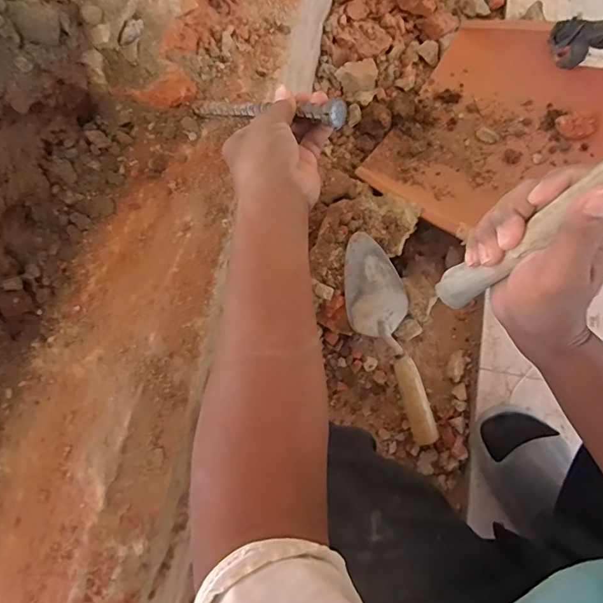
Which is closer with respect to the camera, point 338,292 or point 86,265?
point 86,265

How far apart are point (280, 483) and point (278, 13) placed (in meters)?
0.527

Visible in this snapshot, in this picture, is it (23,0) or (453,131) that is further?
(453,131)

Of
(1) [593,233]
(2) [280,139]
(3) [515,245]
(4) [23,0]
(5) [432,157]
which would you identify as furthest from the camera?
(5) [432,157]

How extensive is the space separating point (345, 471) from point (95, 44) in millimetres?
436

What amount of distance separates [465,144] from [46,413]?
0.695 metres

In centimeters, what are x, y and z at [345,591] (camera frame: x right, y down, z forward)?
(2.4, 14.9, 24.7)

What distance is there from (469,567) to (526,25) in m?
0.775

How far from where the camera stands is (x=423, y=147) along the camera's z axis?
2.395ft

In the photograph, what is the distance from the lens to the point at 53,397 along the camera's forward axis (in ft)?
1.370

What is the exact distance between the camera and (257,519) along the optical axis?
25.2cm

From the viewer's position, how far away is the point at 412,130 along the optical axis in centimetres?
73.0

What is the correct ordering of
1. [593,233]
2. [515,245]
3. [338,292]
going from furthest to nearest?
[338,292]
[515,245]
[593,233]

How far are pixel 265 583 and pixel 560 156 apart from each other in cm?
74.9

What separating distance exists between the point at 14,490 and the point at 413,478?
0.338 meters

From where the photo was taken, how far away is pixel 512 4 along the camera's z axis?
78.5cm

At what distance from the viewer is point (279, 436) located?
0.892 feet

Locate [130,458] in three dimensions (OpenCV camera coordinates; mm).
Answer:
(-147, 134, 412)

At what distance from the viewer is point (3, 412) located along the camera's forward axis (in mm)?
412

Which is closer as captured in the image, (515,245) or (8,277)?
(515,245)

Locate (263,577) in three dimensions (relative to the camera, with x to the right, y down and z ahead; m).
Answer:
(-0.017, 0.129, 0.227)

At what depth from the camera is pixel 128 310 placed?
17.18 inches

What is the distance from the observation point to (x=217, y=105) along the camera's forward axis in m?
0.434
